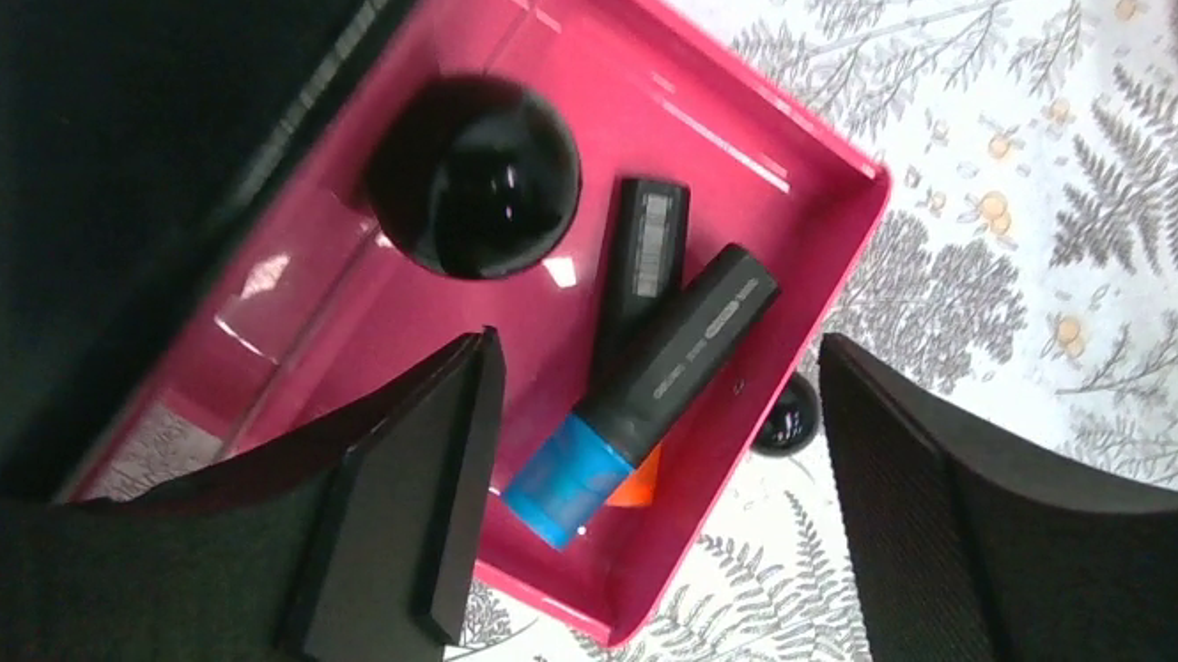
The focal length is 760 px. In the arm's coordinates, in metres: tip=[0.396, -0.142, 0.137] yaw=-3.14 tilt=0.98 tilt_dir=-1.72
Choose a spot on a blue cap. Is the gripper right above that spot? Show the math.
Blue cap: at (573, 475)
Where the gripper would land: (591, 330)
Gap right in the image: about -0.008 m
Gap up in the image: about -0.042 m
Image right, in the arm's axes = (cos(yaw), sin(yaw)) = (cos(-3.14), sin(-3.14)) = (-1.000, -0.002)
Image up, in the arm's axes = (-sin(yaw), cos(yaw)) = (0.002, -1.000)
Move = gap right * image right + gap up * image up = -0.008 * (-1.000, -0.002) + (-0.042) * (0.002, -1.000) = (0.008, 0.042) m
Goal = tip + move = (0.396, -0.142) + (0.008, 0.042) = (0.404, -0.100) m
Length of the move = sqrt(0.008^2 + 0.042^2) = 0.043 m
Lined up (within 0.02 m)? 0.043 >= 0.02, so no
